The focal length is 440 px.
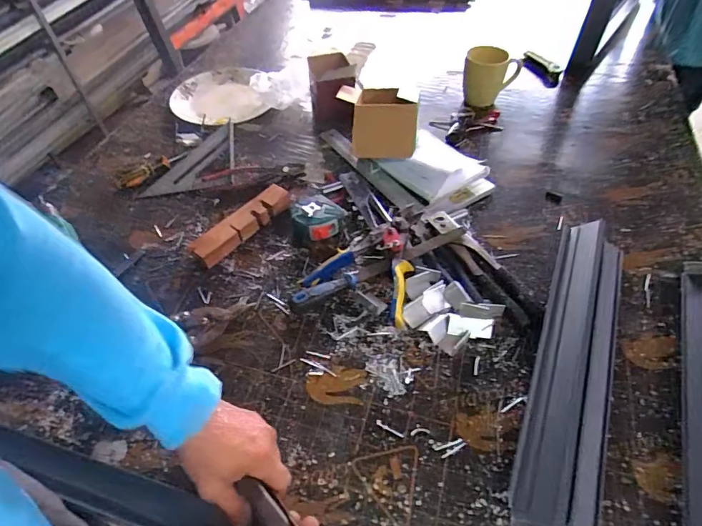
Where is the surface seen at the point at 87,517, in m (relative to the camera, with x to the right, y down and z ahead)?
(-0.280, 0.270, 0.464)

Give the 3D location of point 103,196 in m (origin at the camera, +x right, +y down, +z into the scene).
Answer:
(-0.476, -0.129, 0.840)

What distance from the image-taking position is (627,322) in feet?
2.048

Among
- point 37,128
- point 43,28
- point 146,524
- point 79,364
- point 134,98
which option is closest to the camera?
point 79,364

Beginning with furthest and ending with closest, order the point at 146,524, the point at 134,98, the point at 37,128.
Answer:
1. the point at 134,98
2. the point at 37,128
3. the point at 146,524

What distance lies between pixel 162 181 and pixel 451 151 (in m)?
0.575

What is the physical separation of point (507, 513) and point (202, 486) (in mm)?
323

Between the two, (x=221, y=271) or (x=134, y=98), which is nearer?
(x=221, y=271)

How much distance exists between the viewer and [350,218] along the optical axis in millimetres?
760

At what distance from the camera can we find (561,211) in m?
0.785

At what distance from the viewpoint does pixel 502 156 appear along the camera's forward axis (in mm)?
906

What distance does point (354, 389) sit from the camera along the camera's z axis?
57.4 centimetres

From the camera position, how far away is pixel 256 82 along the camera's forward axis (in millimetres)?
1040

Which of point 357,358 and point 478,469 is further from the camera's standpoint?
point 357,358

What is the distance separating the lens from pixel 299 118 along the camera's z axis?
99.0 centimetres

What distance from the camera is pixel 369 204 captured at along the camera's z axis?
2.515ft

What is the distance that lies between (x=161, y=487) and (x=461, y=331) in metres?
0.419

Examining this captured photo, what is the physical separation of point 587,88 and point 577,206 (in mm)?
457

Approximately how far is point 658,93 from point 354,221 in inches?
32.23

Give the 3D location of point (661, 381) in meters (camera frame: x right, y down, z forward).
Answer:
(0.403, 0.153, 0.567)

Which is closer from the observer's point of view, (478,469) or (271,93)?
(478,469)

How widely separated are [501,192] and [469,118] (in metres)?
0.242

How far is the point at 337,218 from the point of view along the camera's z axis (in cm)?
73.2
